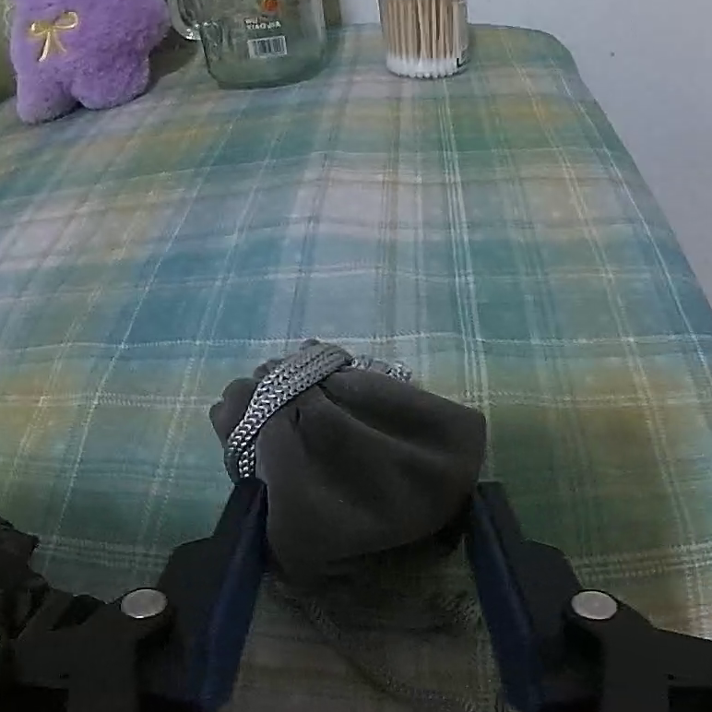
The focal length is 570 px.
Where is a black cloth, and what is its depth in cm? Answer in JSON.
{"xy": [370, 461], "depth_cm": 11.0}
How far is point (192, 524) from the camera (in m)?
0.141
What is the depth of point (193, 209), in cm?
24.3
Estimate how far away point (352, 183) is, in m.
0.242
